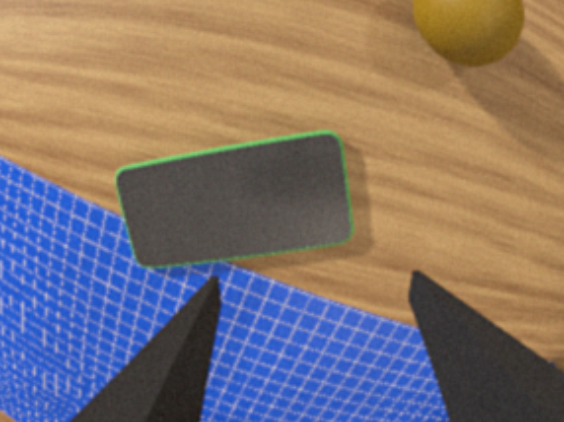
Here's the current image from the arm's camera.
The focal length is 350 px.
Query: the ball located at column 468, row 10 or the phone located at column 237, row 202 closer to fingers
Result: The closer one is the phone.
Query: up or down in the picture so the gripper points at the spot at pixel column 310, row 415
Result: The gripper should go down.
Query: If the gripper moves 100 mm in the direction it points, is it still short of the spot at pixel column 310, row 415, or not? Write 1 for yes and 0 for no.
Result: 0
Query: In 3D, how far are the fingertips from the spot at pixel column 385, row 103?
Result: Something like 136 mm.
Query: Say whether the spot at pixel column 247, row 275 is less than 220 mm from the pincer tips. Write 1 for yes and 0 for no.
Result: 1
